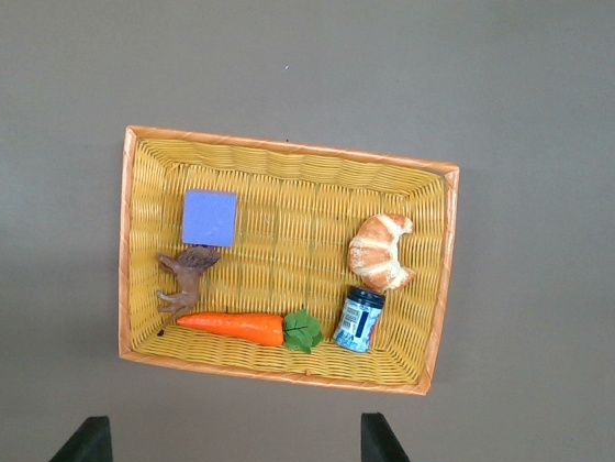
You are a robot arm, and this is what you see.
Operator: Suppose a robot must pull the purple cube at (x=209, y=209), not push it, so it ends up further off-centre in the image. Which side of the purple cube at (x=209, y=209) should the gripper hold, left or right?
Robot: left
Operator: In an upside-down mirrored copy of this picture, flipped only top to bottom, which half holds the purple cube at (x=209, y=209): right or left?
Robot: left
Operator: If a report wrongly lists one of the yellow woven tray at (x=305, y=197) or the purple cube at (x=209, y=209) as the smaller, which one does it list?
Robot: the yellow woven tray
